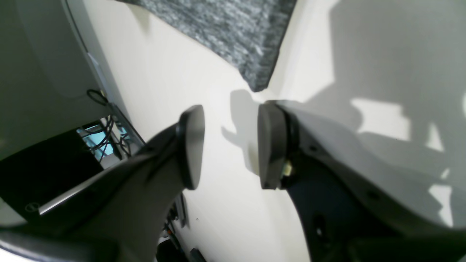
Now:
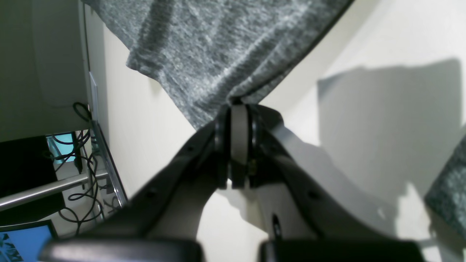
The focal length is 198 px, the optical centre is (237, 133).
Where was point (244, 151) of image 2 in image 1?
moved
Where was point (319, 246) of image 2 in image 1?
on the gripper
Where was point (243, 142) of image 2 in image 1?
moved
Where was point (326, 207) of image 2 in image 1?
on the gripper
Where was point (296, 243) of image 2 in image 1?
on the gripper
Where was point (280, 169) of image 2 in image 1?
on the gripper
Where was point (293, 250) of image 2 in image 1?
on the gripper
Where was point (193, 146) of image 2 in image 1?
on the gripper
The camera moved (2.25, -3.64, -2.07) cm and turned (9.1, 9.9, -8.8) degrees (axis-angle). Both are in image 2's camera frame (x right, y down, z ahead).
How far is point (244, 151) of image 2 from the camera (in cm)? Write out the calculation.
Match in image 1: it moved, so can't triangulate
Depth by eye: about 9.2 cm
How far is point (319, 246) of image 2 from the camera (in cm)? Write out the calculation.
Match in image 1: it moves with the camera, so can't triangulate
Depth by eye: about 4.0 cm
